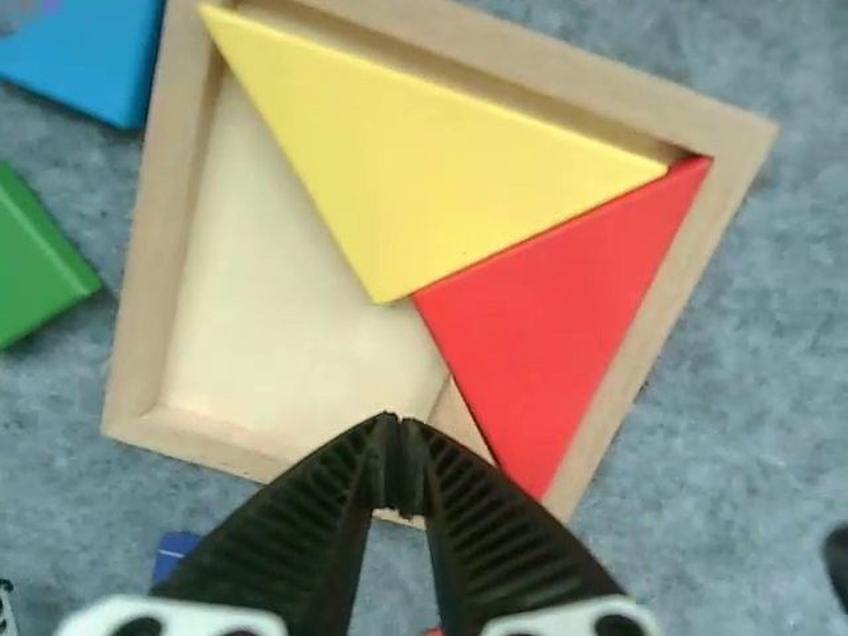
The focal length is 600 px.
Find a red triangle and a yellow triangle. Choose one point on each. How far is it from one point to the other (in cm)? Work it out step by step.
Red triangle: at (528, 325), depth: about 13.5 cm
Yellow triangle: at (425, 175), depth: about 12.3 cm
Offset across the image: about 3.8 cm
Depth offset = 13.5 - 12.3 = 1.2 cm
Straight-line distance = sqrt(offset across the image^2 + depth offset^2) = sqrt(3.8^2 + 1.2^2) = 4.0 cm
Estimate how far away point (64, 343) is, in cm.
15.1
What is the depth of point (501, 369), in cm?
13.9
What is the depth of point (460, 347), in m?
0.137
